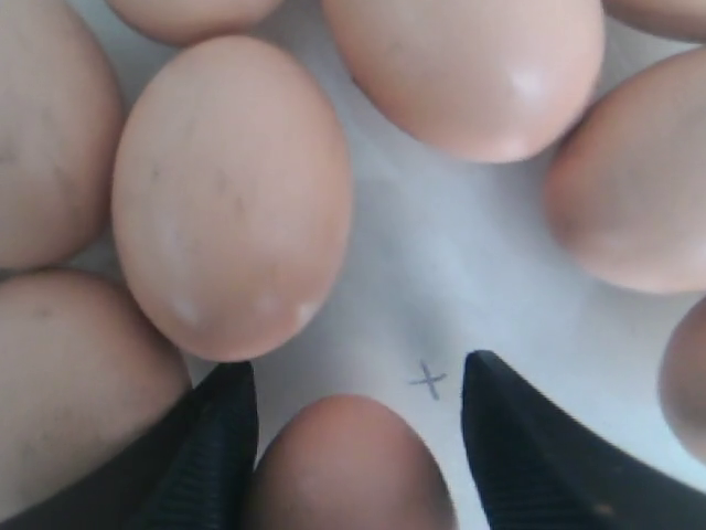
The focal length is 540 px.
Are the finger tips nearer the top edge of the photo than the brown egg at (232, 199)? No.
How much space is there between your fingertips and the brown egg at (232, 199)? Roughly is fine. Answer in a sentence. It measures 59 millimetres.
